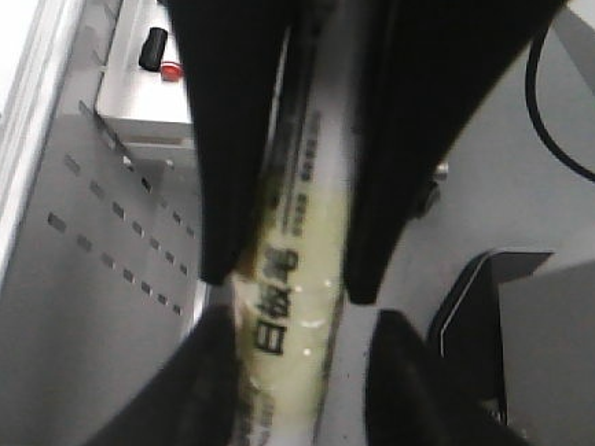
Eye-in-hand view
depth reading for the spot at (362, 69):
96 millimeters
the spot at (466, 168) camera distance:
1193 millimeters
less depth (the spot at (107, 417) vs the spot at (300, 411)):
The spot at (300, 411)
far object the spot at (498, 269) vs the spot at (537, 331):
The spot at (498, 269)
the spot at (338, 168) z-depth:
102 millimeters
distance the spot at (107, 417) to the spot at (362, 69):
463 millimeters
